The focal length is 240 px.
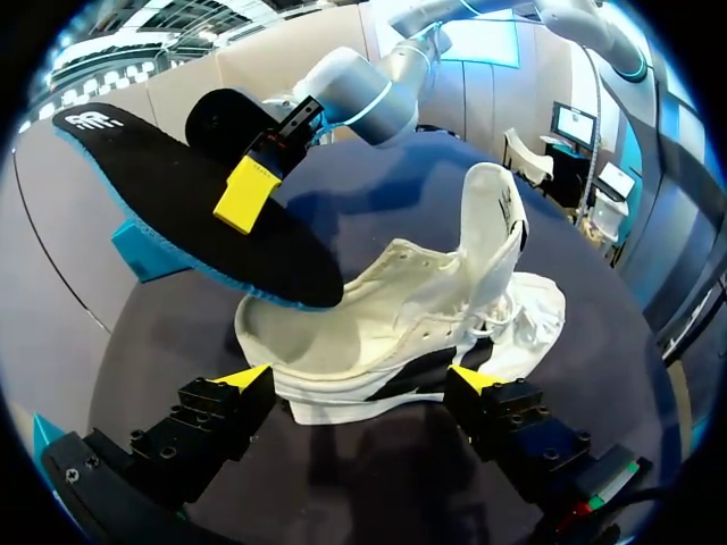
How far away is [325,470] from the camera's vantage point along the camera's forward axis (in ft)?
0.500

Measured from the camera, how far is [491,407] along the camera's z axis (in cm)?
6.2

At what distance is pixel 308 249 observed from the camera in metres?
0.137

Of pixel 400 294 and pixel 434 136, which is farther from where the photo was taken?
pixel 434 136

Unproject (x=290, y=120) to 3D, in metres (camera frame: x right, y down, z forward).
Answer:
(-0.053, -0.118, 0.146)

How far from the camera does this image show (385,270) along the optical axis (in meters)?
0.164

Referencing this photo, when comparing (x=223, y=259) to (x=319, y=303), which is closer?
(x=223, y=259)

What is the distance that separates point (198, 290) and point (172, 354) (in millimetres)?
124

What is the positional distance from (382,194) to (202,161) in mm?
389

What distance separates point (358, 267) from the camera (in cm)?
31.7

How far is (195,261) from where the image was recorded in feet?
0.241

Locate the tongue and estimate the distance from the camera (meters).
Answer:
[500,217], 0.112 meters

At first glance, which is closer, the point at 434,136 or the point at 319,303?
the point at 319,303

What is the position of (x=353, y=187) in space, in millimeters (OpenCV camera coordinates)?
(-16, -195, 493)

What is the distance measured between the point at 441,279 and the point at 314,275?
0.286 feet

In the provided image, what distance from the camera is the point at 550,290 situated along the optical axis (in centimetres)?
17.3

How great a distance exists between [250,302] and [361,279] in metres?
0.077

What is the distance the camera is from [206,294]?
325 millimetres
